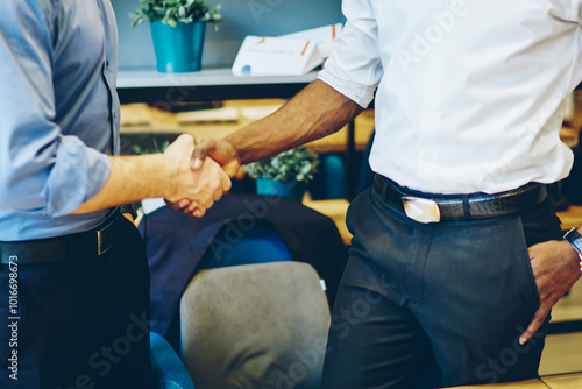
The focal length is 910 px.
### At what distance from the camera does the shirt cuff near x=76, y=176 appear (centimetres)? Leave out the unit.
165.1

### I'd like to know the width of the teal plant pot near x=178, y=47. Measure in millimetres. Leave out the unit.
140

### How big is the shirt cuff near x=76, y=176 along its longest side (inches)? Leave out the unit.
5.5

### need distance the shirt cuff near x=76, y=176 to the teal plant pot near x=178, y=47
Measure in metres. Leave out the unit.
1.043

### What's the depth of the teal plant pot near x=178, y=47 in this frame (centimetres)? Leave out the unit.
261.5

